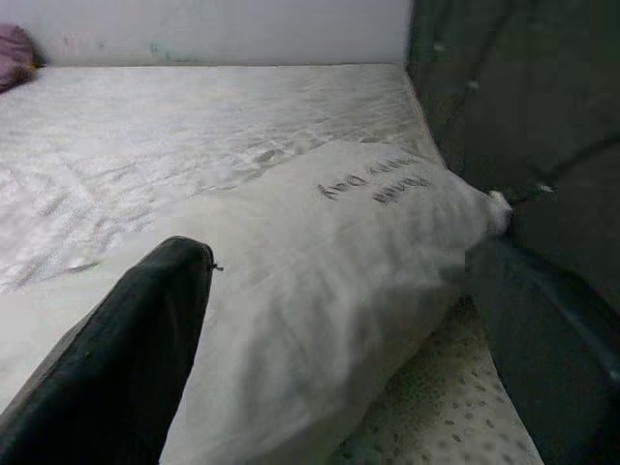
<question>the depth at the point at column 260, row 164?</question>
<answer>81.6 cm</answer>
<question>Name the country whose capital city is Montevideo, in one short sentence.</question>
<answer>Montevideo is the capital of Uruguay.</answer>
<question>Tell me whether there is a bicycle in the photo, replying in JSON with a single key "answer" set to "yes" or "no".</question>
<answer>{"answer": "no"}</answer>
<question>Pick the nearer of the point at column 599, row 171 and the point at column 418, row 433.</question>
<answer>The point at column 599, row 171</answer>
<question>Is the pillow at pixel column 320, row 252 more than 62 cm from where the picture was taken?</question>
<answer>No</answer>
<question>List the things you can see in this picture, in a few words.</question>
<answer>white pillow, pale bedding, dark gripper fingers, dark padded panel, purplish fabric, pale wall</answer>
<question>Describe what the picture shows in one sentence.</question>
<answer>A white pillow with dark lettering lies on a pale, wrinkled bed-like surface between two dark gripper fingers, with a dark panel on the right and a pale wall behind.</answer>
